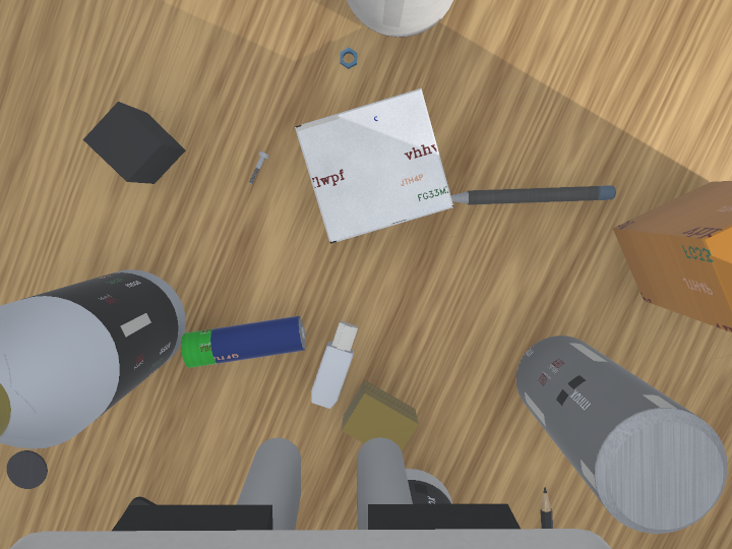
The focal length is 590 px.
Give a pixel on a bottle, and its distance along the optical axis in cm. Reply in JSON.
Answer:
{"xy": [81, 353], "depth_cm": 24.1}

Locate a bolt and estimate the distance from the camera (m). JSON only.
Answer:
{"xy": [258, 165], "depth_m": 0.345}

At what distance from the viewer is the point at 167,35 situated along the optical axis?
340 millimetres

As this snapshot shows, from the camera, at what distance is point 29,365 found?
0.733 ft

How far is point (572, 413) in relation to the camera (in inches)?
10.61

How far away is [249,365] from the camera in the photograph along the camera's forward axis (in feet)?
1.197

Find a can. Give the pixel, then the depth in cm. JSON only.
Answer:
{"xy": [623, 436], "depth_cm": 23.2}

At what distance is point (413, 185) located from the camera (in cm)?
27.4

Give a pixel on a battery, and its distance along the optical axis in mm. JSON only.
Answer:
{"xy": [243, 342], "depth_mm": 342}

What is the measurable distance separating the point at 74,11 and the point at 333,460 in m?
0.308

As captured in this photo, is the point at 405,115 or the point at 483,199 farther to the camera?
the point at 483,199

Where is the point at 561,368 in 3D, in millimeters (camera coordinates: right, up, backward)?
(102, -49, -308)

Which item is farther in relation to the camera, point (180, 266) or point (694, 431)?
point (180, 266)

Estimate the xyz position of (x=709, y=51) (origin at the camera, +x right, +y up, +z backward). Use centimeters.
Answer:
(19.9, 12.9, -34.1)

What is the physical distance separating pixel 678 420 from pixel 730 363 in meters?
0.169

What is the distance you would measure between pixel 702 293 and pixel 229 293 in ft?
0.840

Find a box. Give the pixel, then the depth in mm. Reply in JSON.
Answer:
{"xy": [374, 166], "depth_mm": 273}

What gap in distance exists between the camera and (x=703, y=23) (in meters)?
0.339

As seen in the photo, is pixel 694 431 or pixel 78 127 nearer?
pixel 694 431

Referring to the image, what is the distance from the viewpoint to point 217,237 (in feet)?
1.164

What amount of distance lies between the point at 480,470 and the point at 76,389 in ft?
0.805

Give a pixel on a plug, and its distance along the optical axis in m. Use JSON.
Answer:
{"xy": [333, 366], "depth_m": 0.352}

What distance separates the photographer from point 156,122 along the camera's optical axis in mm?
343
